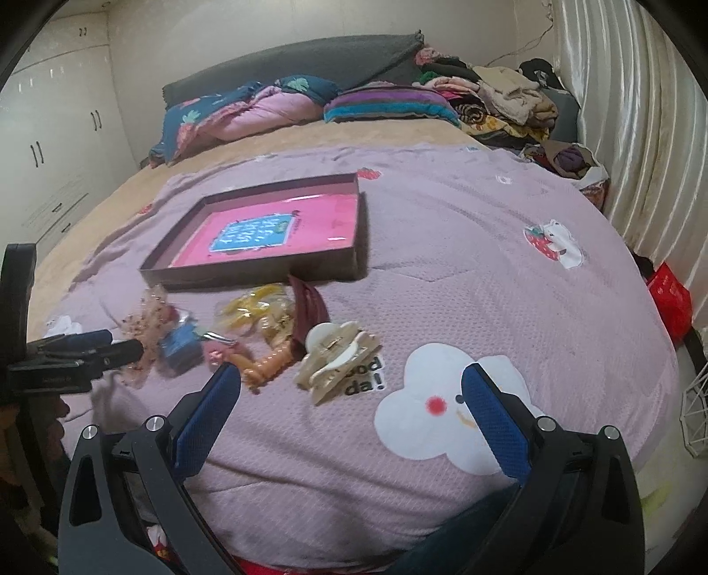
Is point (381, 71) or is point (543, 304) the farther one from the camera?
Point (381, 71)
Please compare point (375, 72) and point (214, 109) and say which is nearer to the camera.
Point (214, 109)
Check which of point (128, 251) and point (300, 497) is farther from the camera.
Point (128, 251)
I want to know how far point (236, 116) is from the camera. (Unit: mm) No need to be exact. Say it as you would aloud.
One thousand seventy-six millimetres
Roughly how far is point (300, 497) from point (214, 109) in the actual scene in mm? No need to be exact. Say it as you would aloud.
One thousand five hundred twenty-two millimetres
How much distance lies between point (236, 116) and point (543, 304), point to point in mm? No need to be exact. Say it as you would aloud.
One thousand four hundred fifty-five millimetres
